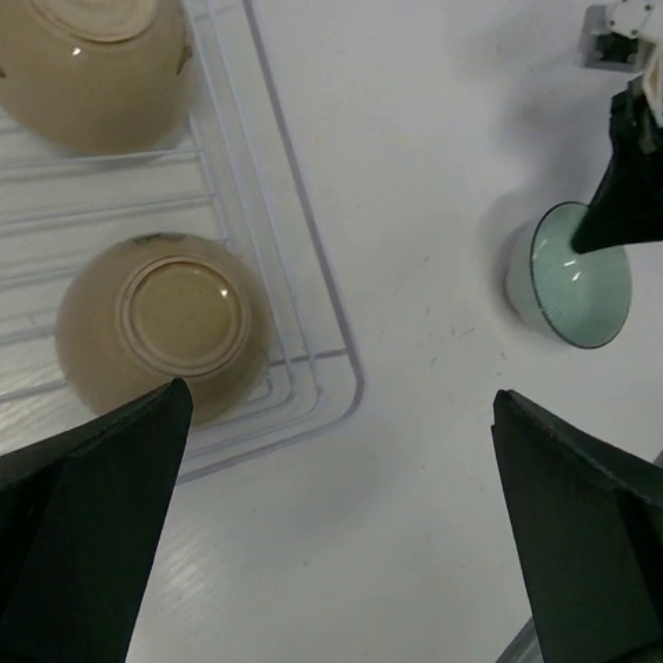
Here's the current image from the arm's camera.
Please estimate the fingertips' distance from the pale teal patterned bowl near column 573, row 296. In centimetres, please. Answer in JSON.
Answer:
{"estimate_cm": 35}
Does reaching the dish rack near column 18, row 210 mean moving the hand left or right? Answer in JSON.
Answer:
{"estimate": "left"}
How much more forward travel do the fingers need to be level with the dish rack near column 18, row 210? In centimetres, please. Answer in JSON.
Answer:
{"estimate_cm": 17}
